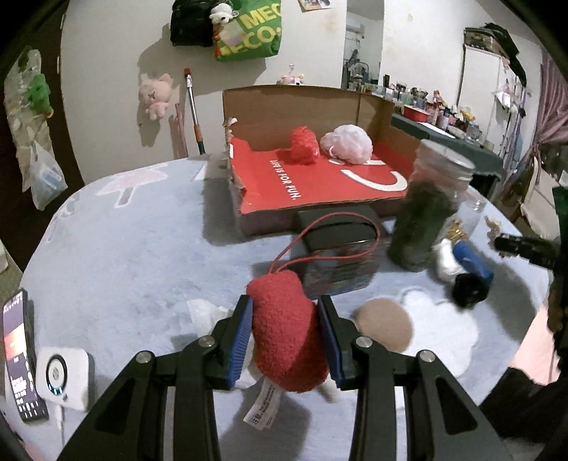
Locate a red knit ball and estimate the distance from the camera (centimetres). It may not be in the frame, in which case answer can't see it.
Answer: (304,144), 33.6cm
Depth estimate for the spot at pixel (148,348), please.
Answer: Approximately 13.5cm
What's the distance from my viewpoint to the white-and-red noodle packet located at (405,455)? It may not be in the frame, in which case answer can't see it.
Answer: can't see it
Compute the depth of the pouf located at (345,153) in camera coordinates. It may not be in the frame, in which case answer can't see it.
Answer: can't see it
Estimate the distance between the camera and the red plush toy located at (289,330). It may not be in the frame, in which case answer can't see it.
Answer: Approximately 10.2cm
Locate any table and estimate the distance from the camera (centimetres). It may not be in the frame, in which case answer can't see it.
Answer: (124,255), 20.1cm
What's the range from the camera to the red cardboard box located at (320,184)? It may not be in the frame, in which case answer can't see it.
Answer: Approximately 31.0cm
